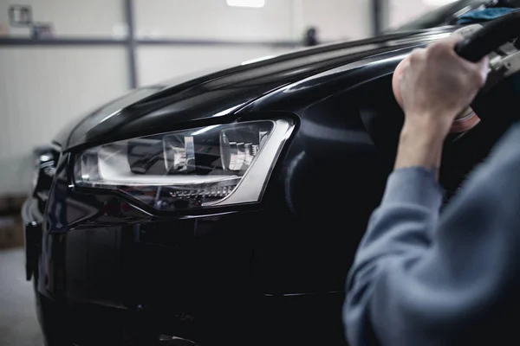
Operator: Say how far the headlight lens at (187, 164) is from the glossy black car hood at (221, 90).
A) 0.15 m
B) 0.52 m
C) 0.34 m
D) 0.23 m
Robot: D
